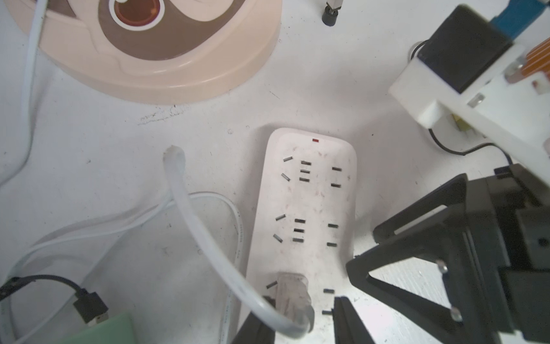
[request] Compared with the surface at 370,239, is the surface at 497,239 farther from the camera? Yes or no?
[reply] No
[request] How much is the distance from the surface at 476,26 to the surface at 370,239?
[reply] 15.5 cm
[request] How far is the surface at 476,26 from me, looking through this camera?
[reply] 9.0 cm
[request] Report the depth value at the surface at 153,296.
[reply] 16.0 cm
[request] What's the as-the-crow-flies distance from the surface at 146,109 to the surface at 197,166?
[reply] 6.6 cm
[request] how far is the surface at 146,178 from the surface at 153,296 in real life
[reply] 8.4 cm
